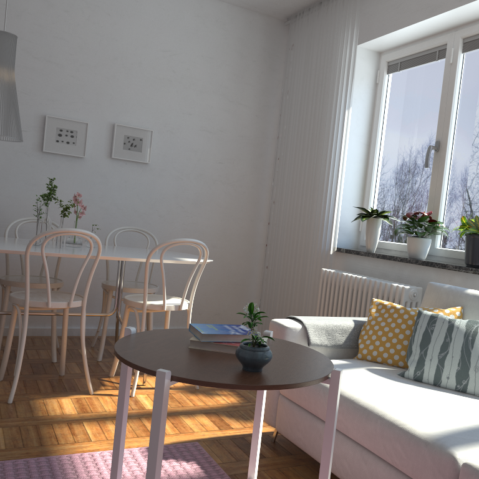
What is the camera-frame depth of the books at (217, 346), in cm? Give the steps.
Edge pixels: (189, 342), (236, 348)
Real size across the line of sight ≈ 14.1 cm
Size in the image = √((236 - 189)² + (348 - 342)²) = 47 px
Focal length ≈ 550 px
Distance = focal length × real size / size in the image = 550 × 14.1 / 47 = 165.0 cm
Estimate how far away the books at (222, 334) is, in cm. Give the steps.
Edge pixels: (189, 331), (248, 334)
Real size across the line of sight ≈ 17.6 cm
Size in the image = √((248 - 189)² + (334 - 331)²) = 59 px
Distance = focal length × real size / size in the image = 550 × 17.6 / 59 = 164.1 cm
